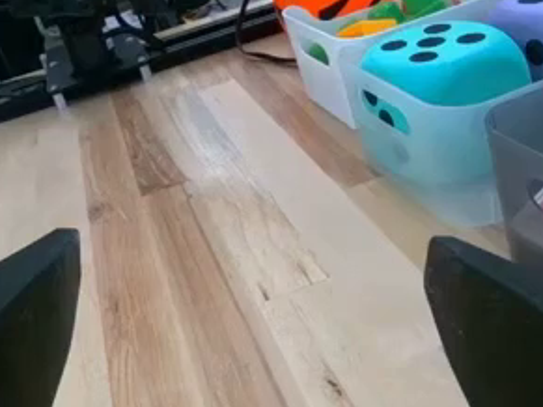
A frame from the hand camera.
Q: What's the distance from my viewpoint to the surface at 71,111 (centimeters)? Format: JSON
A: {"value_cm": 65.6}
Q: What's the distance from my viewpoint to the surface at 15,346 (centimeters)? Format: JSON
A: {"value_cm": 7.7}
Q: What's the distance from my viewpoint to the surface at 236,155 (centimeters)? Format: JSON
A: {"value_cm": 49.4}
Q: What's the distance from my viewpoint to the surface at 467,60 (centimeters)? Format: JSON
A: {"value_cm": 35.9}
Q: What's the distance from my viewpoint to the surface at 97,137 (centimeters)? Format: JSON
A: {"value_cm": 58.1}
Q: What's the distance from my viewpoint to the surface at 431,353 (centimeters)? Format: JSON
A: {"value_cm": 29.7}
